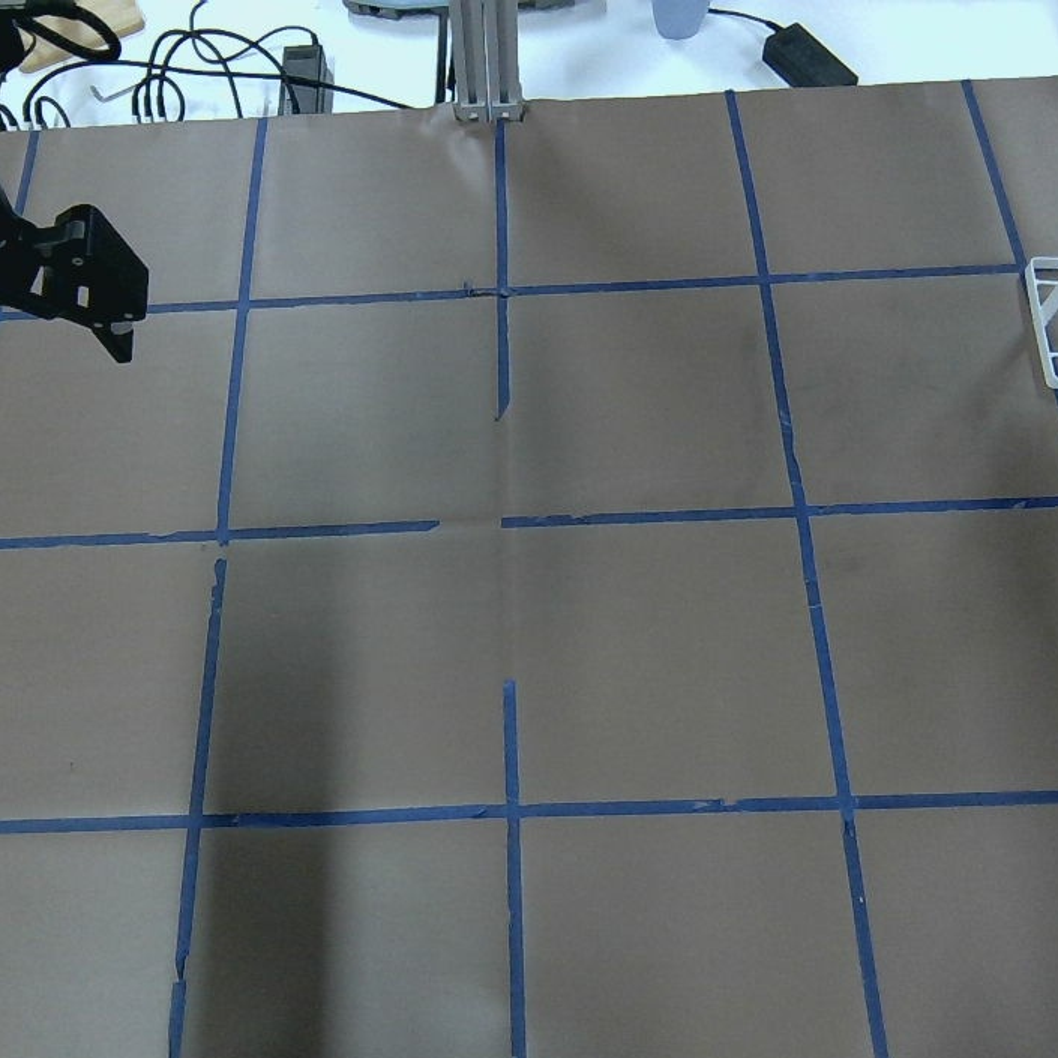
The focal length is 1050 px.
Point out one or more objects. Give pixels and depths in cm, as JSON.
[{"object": "aluminium frame post", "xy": [486, 41], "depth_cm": 97.6}, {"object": "black power adapter", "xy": [793, 53], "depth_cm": 116.6}, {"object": "blue cup on desk", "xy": [679, 20], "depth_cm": 119.1}]
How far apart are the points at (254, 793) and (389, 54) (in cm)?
87.3
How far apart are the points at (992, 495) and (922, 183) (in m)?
0.332
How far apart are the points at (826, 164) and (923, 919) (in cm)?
69.8
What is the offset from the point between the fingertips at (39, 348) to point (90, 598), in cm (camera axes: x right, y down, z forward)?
-8.9, 15.1, 31.1
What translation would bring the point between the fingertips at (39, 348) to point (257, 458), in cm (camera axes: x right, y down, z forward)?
3.9, 3.1, 36.0
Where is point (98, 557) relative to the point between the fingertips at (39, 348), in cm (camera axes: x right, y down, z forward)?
-9.1, 11.8, 33.4
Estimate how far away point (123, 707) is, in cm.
83.5
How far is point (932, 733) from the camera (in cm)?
79.6
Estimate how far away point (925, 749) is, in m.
0.788
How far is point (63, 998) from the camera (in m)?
0.747
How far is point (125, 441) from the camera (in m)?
0.940
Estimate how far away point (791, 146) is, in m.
1.035
